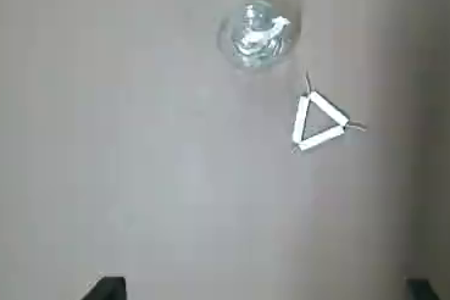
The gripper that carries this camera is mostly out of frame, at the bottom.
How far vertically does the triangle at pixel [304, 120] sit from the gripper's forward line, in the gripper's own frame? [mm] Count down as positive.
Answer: -12
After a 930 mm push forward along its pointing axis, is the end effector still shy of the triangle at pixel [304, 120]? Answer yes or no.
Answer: no
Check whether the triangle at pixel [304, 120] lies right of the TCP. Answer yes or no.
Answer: yes
